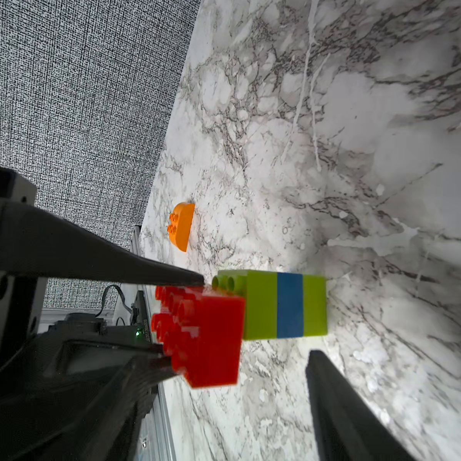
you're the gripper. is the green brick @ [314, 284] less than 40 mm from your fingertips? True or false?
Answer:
false
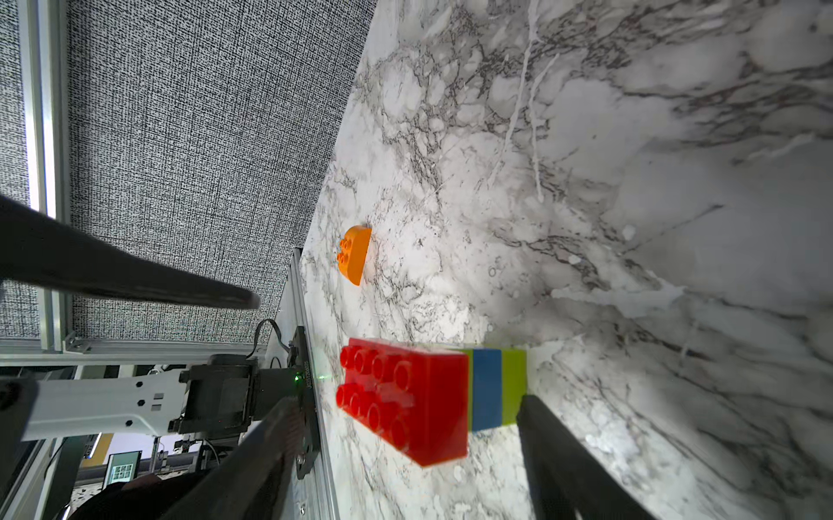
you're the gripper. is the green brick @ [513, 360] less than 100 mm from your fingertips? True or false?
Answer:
true
